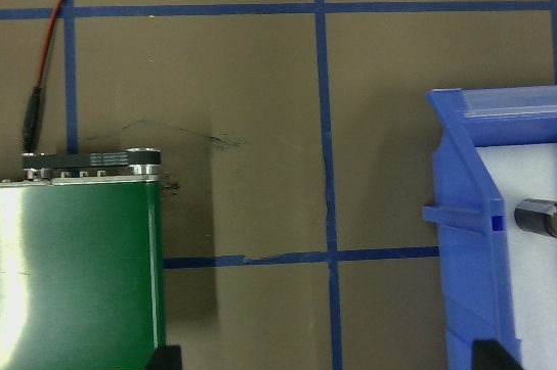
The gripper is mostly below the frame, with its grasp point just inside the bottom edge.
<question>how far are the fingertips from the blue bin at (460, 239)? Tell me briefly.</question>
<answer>Around 27.0 cm, I'd say.</answer>
